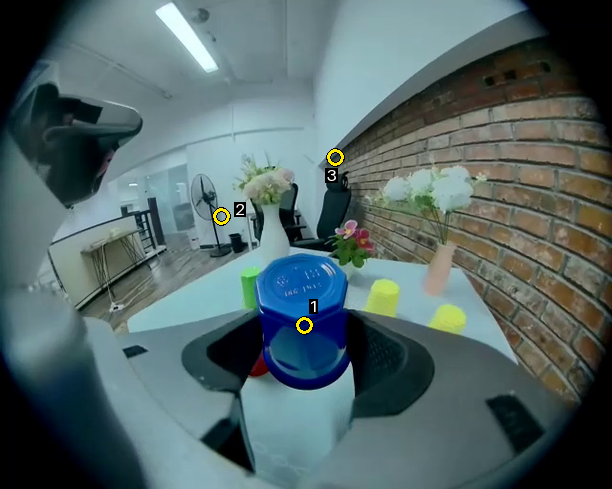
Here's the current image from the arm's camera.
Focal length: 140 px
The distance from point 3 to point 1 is 2.10 metres.
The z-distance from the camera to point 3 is 1.76 metres.
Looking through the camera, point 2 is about 2.54 metres away.
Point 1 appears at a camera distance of 0.05 metres.
